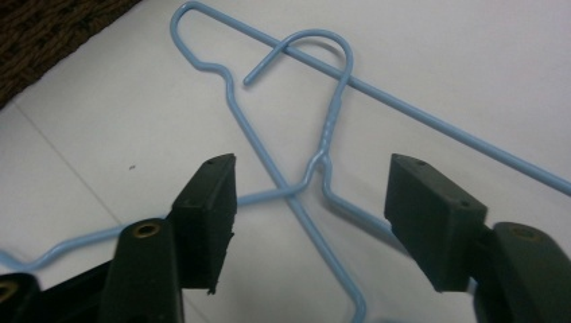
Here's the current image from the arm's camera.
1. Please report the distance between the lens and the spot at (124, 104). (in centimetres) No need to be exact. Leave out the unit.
18
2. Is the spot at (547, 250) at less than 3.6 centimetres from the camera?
no
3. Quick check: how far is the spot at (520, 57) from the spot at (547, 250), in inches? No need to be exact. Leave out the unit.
6
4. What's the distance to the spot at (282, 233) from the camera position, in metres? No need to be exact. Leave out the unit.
0.14
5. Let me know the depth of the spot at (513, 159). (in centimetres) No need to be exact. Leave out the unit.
15
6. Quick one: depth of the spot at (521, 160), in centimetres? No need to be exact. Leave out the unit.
14
